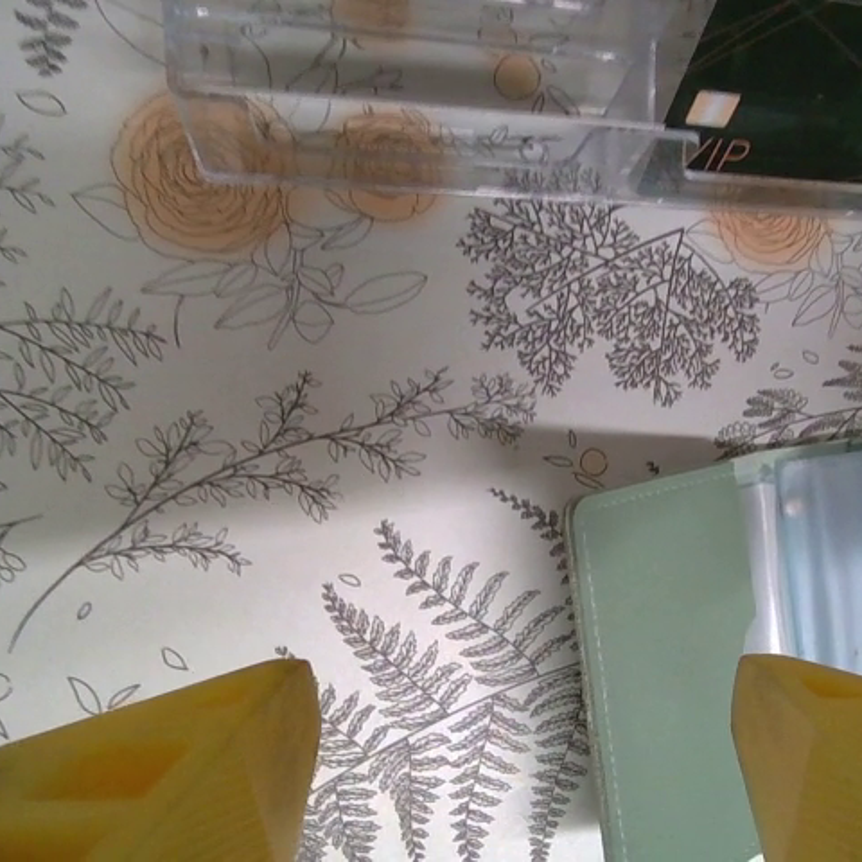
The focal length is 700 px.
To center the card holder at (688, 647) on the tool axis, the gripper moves 5 centimeters to the right and 6 centimeters down.
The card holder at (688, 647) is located 11 centimeters from the end effector's fingertips.
